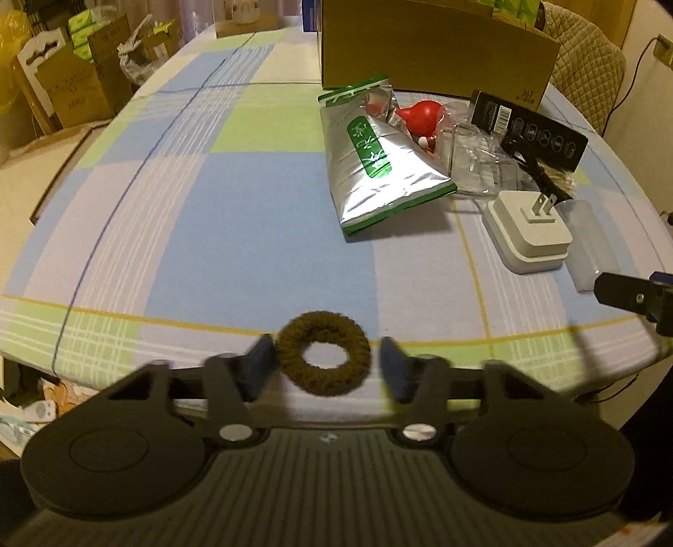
Input: The cardboard box seen at (433, 46) is how far from the camera?
A: 29.9 centimeters
B: 10.2 centimeters
C: 17.5 centimeters
D: 51.0 centimeters
Output: A
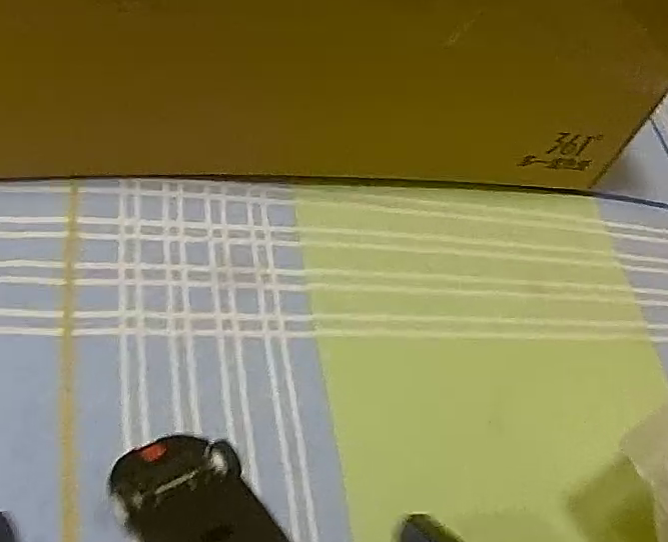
Input: The spot at (178, 206) is how far from the camera?
A: 2.6 centimeters
B: 24.5 centimeters
C: 11.6 centimeters
D: 5.5 centimeters
Output: B
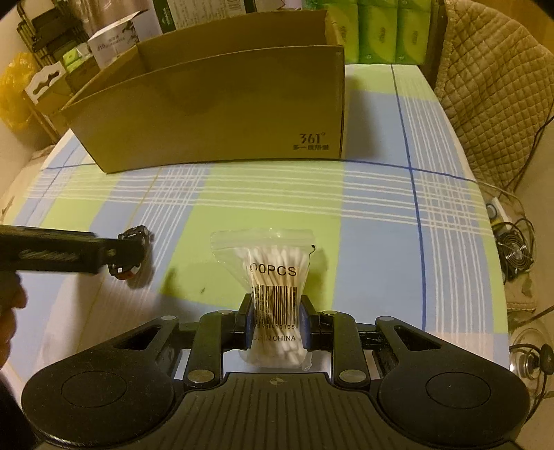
Input: The table seen at (381, 221) is how far from the camera?
A: 14.8 centimeters
B: 9.8 centimeters
C: 22.1 centimeters
Output: C
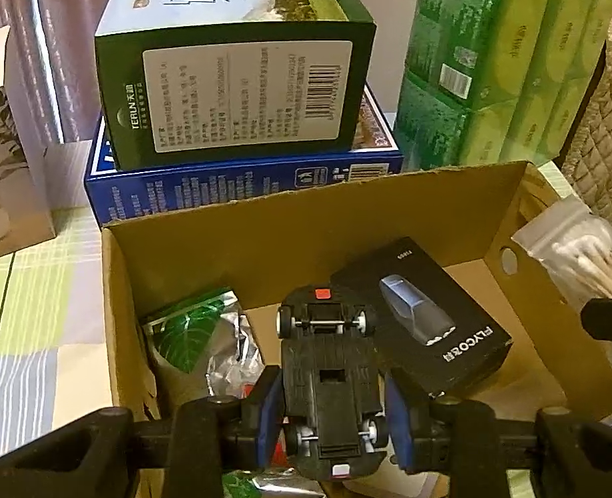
Input: The open cardboard box seen at (191, 249) is how far from the camera?
A: 22.8 centimeters
B: 34.2 centimeters
C: 15.1 centimeters
Output: B
